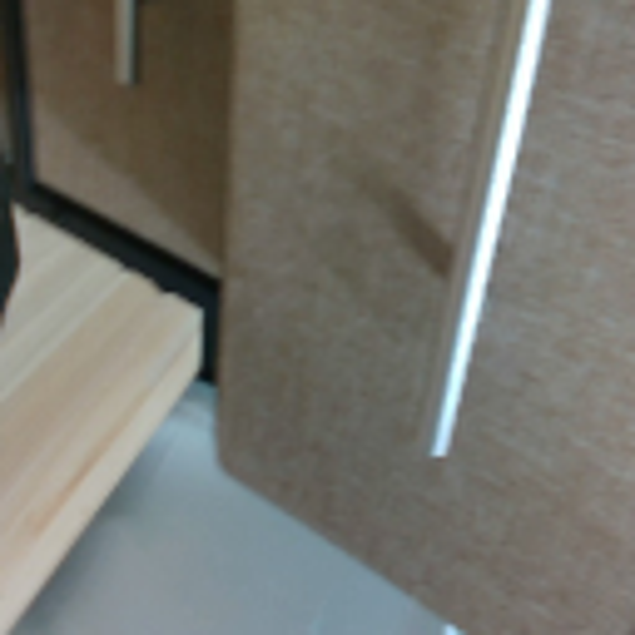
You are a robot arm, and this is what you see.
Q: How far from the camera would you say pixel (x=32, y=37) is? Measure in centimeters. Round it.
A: About 41 cm.
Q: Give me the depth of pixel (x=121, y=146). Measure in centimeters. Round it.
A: I'd say 41 cm.
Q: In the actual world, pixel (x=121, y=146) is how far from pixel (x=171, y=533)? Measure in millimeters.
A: 381 mm or so.
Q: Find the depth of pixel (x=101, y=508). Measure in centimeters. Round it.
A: Its depth is about 69 cm.
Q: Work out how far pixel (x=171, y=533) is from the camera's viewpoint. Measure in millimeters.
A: Estimated at 681 mm.
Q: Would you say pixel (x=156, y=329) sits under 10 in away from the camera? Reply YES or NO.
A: NO
